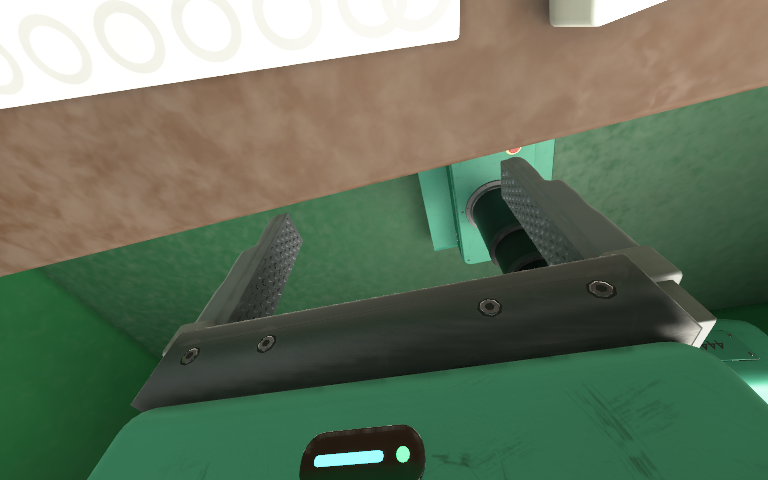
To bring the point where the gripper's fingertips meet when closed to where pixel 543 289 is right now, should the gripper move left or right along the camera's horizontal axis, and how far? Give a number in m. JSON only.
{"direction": "right", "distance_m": 0.028}

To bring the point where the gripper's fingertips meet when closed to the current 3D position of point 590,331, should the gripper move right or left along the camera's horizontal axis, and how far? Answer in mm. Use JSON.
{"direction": "right", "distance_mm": 31}

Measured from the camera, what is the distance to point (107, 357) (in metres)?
1.694

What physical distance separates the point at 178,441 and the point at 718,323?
0.611m

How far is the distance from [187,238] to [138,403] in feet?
5.142

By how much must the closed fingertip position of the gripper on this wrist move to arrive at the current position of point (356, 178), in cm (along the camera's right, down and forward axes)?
(-4.2, -6.6, 24.4)

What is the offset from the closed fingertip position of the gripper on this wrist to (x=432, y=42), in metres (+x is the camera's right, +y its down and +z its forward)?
(0.046, -0.186, 0.145)

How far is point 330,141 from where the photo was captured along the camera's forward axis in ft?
1.198

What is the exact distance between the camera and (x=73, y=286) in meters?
1.559

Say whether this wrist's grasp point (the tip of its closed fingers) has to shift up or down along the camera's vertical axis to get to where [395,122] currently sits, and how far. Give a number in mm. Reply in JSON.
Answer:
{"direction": "up", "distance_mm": 125}

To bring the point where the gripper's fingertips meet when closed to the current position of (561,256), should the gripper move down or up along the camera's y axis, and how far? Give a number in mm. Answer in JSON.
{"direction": "down", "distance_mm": 24}

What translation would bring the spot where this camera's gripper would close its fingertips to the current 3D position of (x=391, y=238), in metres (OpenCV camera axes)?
(0.031, 0.012, 1.199)

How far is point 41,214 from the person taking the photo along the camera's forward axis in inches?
17.07

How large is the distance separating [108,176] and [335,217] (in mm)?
902

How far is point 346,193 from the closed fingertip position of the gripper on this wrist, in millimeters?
1087

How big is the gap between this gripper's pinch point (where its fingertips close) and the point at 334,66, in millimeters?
246

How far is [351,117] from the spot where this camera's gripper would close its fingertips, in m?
0.239

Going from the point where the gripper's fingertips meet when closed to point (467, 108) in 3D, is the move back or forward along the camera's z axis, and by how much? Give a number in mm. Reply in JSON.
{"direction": "forward", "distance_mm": 189}

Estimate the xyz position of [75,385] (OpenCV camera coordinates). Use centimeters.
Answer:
(-164.9, 77.8, 152.8)

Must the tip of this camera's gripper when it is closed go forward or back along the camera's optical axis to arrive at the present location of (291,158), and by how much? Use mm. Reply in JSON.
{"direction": "forward", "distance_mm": 227}
